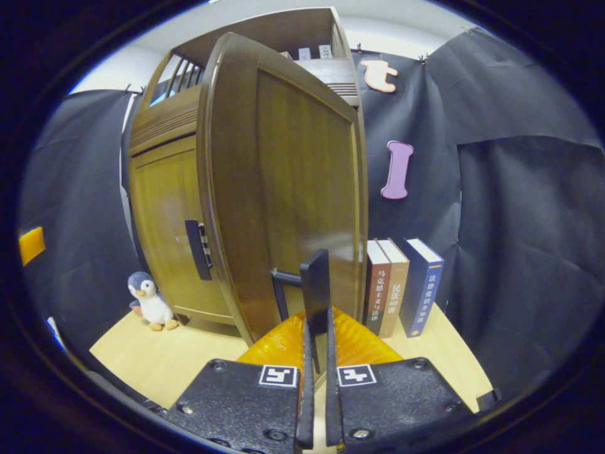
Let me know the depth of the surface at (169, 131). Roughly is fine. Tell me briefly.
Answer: Around 32 cm.
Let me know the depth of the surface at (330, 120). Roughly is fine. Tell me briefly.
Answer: Around 22 cm.
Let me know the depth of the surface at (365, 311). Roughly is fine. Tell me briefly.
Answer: Around 44 cm.
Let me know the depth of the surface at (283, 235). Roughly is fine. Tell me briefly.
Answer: Around 17 cm.
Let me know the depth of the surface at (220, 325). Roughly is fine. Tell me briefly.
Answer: Around 56 cm.
